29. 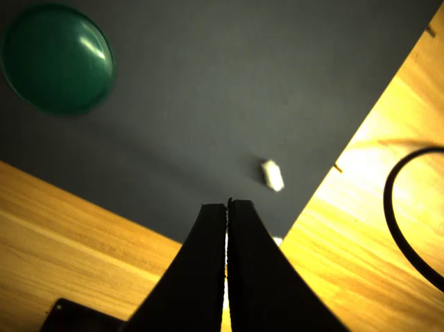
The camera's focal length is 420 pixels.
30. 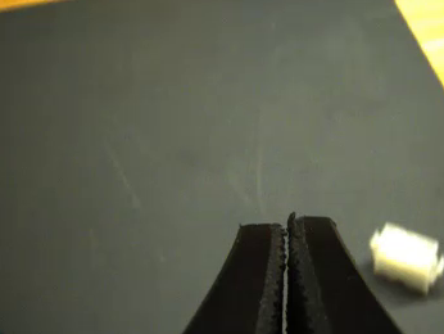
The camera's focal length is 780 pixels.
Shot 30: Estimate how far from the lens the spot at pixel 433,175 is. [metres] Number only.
0.306

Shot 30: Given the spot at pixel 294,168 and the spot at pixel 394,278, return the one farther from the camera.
spot at pixel 294,168

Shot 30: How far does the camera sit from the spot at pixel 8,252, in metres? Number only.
0.319

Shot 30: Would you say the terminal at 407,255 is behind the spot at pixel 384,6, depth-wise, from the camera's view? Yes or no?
no

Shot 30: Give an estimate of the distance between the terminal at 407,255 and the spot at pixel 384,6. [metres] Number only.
0.158

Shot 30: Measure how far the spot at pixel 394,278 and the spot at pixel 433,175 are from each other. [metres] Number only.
0.052

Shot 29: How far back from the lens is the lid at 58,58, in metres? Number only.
0.301

